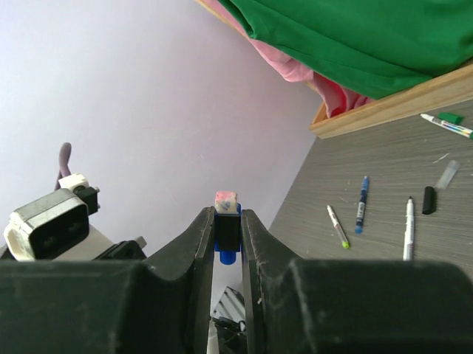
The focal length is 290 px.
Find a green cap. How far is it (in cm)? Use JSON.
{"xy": [449, 116], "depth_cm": 43.8}
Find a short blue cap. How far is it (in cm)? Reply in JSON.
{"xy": [227, 237], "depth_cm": 13.3}
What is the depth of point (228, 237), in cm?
13.3
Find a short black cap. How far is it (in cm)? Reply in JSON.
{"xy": [429, 199], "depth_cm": 39.4}
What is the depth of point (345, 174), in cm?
61.8
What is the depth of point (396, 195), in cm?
46.1
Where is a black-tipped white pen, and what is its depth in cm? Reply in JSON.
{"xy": [407, 229], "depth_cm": 39.9}
